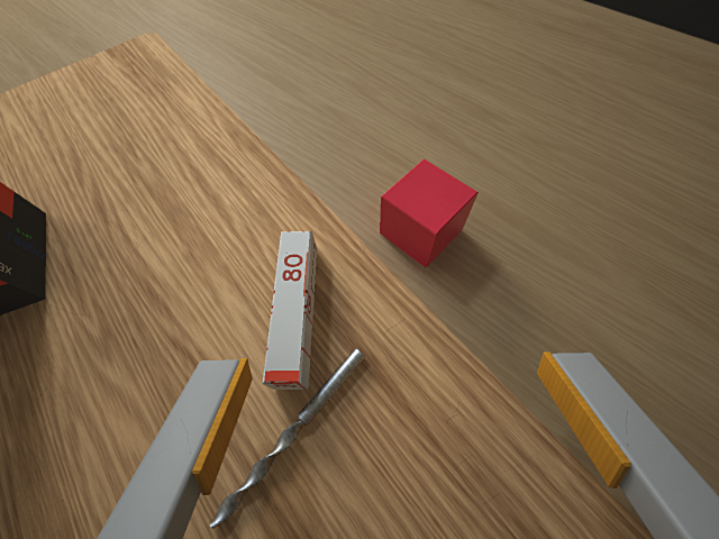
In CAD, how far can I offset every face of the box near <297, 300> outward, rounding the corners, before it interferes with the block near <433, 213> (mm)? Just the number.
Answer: 32
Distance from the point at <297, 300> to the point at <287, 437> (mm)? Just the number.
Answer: 50
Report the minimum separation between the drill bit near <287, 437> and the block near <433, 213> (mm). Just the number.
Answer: 50
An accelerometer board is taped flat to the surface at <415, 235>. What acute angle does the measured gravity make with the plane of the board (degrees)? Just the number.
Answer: 0
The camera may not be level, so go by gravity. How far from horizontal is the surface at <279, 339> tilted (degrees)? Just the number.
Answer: 0
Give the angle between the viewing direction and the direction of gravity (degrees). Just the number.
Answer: 27
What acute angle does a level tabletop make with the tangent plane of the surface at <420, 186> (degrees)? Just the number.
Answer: 0
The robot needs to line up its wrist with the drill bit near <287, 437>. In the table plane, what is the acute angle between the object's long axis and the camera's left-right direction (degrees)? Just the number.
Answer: 49
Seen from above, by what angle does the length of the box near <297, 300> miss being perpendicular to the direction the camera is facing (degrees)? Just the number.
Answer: 90
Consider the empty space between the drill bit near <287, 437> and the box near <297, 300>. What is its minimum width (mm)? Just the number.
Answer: 4
